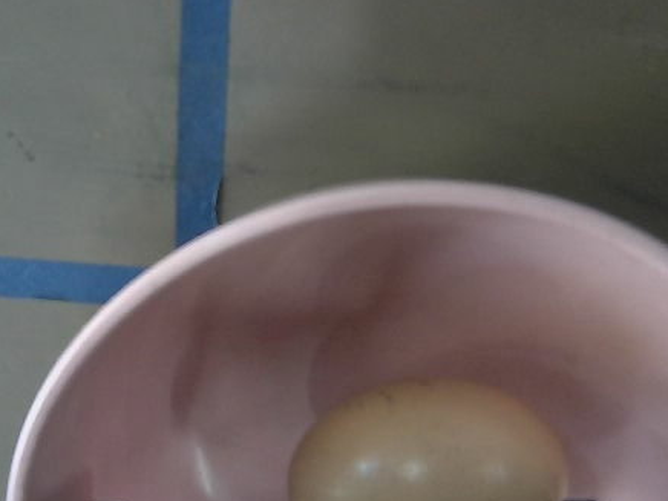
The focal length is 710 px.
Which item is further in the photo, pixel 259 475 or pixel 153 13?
pixel 259 475

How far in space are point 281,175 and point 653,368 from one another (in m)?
0.082

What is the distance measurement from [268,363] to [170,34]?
73mm

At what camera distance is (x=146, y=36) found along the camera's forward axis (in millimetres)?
143

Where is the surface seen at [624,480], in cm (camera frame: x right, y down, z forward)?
(6.0, 4.8, 15.1)

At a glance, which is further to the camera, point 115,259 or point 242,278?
point 115,259

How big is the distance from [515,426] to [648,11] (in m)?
0.087

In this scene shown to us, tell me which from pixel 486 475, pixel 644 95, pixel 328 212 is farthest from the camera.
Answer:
pixel 644 95

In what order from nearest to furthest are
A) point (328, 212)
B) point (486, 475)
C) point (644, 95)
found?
point (328, 212)
point (486, 475)
point (644, 95)

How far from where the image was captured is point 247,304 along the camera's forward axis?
0.461ft

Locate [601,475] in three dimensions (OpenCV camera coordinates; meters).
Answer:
(0.057, 0.048, 0.155)

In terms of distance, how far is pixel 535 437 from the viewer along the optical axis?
13.8 cm

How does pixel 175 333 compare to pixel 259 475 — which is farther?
pixel 259 475

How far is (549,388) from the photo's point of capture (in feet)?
0.507

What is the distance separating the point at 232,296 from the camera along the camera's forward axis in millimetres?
137

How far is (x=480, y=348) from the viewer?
0.155 m

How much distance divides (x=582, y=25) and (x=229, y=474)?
4.90 inches

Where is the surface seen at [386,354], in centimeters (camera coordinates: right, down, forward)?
(1.2, 2.3, 15.8)

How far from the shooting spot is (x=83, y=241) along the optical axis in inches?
6.12

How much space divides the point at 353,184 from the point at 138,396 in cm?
6.3

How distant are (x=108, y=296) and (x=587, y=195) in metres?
0.110

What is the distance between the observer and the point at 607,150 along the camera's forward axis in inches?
6.17

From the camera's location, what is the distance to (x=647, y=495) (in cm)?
14.7
